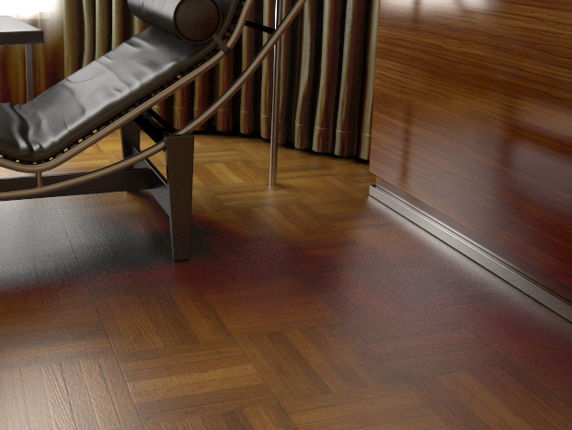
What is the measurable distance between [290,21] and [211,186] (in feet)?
2.78

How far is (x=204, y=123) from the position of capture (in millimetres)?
3451

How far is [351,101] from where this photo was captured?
307cm

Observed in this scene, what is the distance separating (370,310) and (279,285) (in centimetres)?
24

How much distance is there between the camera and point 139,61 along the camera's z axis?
7.26 ft

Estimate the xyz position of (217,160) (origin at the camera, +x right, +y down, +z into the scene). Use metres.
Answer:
(-0.26, -0.21, 3.09)

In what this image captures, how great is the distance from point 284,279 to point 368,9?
1.36 meters

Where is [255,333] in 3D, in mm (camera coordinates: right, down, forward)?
(-69, 256, 1810)

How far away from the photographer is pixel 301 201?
2.68m

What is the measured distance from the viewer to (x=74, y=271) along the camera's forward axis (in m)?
2.07

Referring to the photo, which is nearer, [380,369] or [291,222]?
[380,369]

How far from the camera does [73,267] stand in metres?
2.09

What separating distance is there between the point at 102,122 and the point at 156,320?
1.71ft

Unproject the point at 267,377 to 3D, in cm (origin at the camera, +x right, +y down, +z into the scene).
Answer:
(-4, 32, 164)

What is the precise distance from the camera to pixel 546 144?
1929mm

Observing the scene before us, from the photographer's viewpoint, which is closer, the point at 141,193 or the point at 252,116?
the point at 141,193

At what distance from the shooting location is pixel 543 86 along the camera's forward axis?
191 cm

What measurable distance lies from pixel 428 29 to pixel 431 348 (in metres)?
0.96

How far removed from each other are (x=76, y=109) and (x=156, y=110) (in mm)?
1317

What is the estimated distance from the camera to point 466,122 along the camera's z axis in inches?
86.7

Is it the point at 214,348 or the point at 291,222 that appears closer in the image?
the point at 214,348

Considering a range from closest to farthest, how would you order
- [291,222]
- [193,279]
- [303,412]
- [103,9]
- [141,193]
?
[303,412]
[193,279]
[291,222]
[141,193]
[103,9]

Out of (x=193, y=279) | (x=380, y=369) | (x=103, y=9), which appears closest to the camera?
(x=380, y=369)
